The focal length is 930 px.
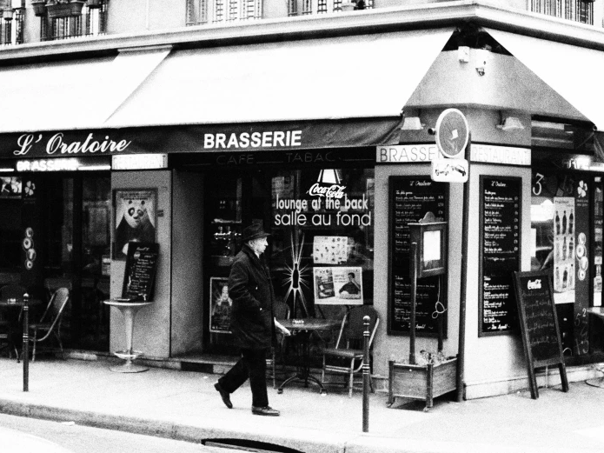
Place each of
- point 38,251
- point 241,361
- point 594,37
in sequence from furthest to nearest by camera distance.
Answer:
point 38,251 → point 594,37 → point 241,361

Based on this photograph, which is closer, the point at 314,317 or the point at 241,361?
the point at 241,361

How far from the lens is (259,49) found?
12.3 m

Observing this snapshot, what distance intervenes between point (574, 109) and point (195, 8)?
5.44m

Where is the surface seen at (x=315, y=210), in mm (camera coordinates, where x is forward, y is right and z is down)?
(12217, 182, -205)

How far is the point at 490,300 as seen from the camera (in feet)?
36.1

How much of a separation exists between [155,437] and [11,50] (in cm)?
788

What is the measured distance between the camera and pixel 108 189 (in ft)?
45.7

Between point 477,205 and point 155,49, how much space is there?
526 cm

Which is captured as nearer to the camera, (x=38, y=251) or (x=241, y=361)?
(x=241, y=361)

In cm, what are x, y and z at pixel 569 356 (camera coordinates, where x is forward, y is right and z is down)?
(1242, 358, 174)

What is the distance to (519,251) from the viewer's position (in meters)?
11.3

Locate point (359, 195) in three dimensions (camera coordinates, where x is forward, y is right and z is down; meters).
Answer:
(11.85, 0.73, -0.40)

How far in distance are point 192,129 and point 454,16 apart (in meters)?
3.31

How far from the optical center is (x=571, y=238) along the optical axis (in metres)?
12.5

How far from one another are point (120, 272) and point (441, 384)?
526 centimetres

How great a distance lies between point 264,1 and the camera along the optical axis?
41.2 ft

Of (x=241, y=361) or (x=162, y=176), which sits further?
(x=162, y=176)

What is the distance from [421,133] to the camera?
10939 millimetres

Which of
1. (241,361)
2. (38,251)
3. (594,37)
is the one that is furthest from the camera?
(38,251)

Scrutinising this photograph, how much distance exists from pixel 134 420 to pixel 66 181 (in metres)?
5.69

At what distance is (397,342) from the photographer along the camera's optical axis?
436 inches

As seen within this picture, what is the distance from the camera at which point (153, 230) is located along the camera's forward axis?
1309 cm
